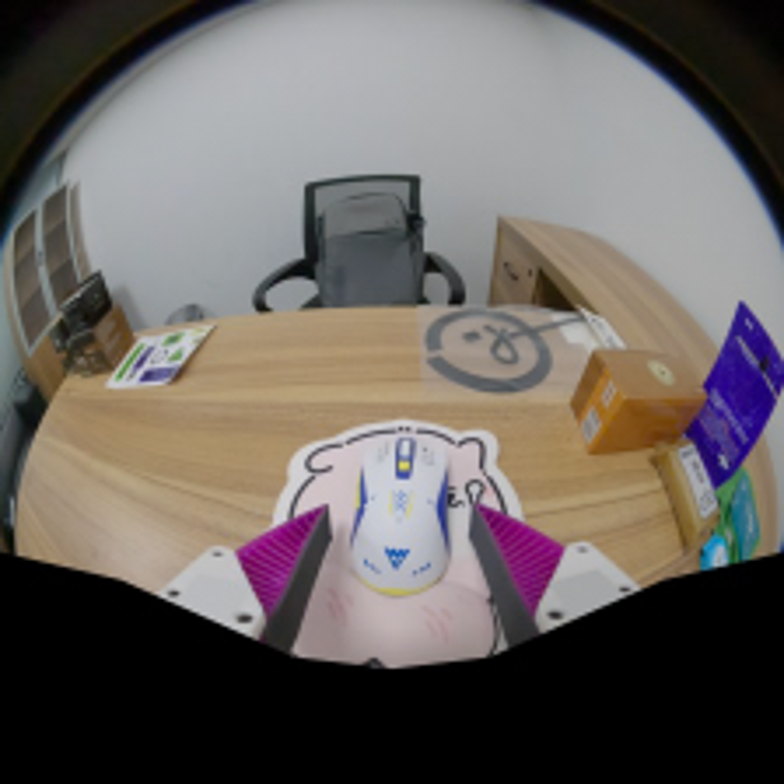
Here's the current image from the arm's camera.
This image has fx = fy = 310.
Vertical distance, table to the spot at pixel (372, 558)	3.1 cm
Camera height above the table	21.9 cm
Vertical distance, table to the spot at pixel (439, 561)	2.2 cm
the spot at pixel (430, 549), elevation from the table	3.2 cm
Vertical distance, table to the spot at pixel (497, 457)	0.0 cm
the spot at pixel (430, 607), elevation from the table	1.5 cm
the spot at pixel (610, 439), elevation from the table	2.2 cm
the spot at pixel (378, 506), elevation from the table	4.3 cm
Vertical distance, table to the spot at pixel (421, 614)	1.6 cm
